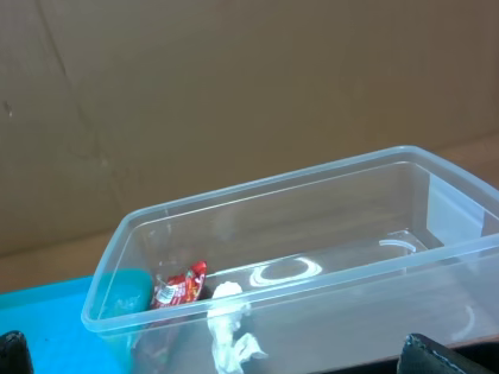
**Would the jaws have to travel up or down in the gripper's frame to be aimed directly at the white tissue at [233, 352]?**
down

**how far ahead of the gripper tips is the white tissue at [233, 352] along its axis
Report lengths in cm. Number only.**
14.7

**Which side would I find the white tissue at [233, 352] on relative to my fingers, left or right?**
right

